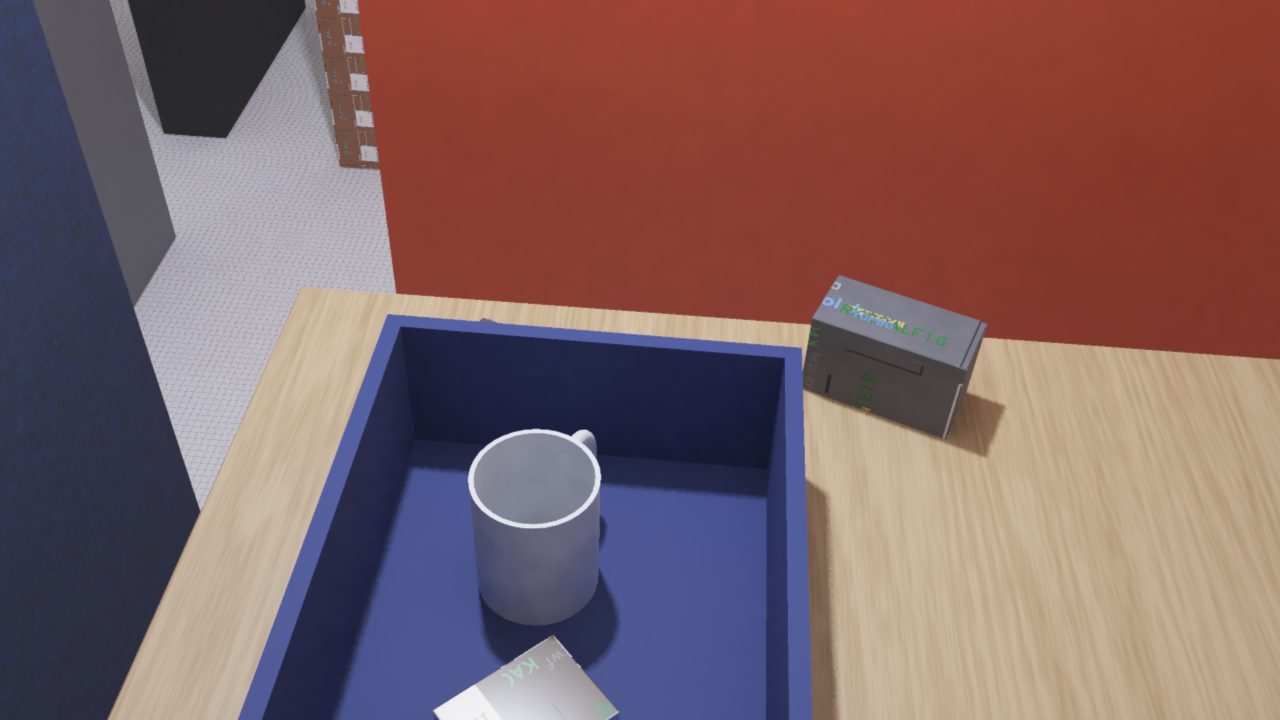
- measured depth of the box at (891,355): 92.9cm
- distance between the box at (891,355) and the mug at (536,555): 33.8cm
- proximity winner the point at (158,653) vs the point at (888,319): the point at (158,653)
